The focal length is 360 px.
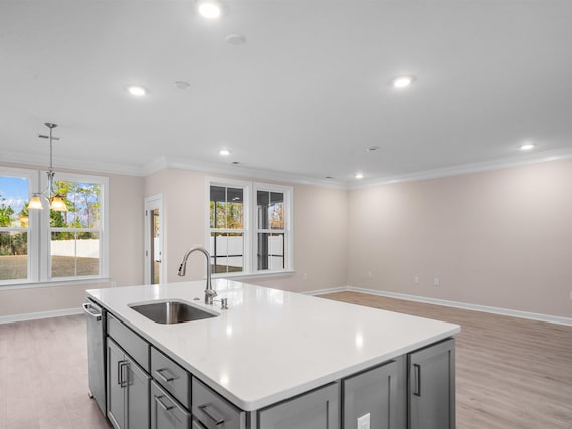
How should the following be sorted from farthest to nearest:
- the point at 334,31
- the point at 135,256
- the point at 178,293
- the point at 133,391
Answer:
the point at 135,256 → the point at 178,293 → the point at 334,31 → the point at 133,391

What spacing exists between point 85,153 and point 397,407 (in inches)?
212

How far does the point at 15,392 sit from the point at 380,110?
4.09 meters

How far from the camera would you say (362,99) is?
10.8ft

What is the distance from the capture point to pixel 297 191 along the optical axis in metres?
7.46

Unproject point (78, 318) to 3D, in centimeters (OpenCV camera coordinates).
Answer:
(-313, 158, 531)

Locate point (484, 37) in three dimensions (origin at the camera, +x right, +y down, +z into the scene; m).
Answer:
(1.24, -1.11, 2.29)

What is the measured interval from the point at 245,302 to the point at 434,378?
117 centimetres

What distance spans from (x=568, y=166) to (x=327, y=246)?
4.34 metres

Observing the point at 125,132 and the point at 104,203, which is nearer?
the point at 125,132

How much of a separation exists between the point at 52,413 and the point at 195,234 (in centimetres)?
351

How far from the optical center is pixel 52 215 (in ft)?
18.0

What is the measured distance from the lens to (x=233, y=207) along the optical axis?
21.6ft

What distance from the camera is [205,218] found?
6.03 metres

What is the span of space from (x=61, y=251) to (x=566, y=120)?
6966 mm

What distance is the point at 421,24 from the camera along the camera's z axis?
214 cm

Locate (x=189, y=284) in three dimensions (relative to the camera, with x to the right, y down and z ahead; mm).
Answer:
(-869, 633, 3190)

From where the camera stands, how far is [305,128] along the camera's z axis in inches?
164

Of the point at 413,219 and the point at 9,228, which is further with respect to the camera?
the point at 413,219

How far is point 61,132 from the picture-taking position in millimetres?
4161

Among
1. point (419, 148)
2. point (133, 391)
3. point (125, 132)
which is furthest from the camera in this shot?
point (419, 148)

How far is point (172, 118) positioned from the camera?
375 centimetres

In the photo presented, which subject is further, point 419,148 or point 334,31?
point 419,148
